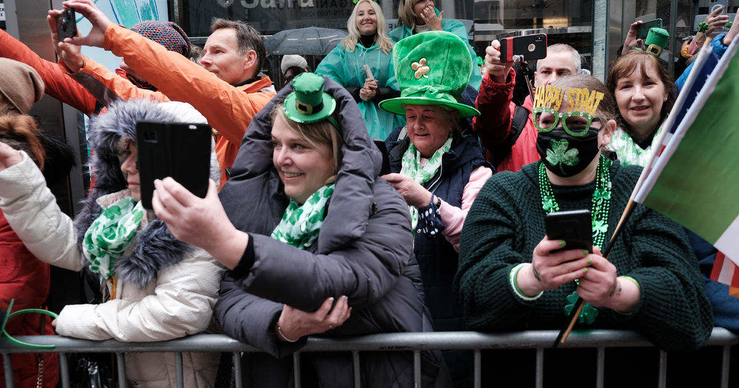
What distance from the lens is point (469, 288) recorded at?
2.05m

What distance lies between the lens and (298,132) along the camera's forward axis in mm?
2037

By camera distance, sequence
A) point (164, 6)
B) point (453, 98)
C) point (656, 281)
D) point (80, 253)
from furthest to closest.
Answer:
point (164, 6), point (453, 98), point (80, 253), point (656, 281)

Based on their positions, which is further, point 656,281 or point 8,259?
point 8,259

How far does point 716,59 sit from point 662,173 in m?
0.33

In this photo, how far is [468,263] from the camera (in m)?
2.11

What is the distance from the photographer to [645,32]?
4.32 meters

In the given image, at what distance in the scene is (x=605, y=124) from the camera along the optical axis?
84.5 inches

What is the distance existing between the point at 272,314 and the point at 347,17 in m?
6.24

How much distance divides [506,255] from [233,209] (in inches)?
37.6

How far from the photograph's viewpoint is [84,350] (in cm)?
213

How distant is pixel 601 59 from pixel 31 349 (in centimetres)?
640

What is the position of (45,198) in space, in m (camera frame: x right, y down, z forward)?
(-1.22, 0.02, 2.26)

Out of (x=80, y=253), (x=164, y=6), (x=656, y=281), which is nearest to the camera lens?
(x=656, y=281)

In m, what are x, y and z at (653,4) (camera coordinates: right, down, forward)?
(3.13, -2.08, 6.62)

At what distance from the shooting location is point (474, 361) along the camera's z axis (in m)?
2.12

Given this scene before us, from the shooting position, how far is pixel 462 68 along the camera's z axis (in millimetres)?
2975

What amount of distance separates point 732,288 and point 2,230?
263cm

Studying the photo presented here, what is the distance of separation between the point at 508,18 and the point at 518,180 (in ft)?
19.7

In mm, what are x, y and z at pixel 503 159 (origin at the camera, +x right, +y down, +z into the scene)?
(738, -192, 3318)

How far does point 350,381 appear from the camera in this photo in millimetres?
2068

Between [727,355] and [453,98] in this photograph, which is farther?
[453,98]

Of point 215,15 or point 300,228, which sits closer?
point 300,228
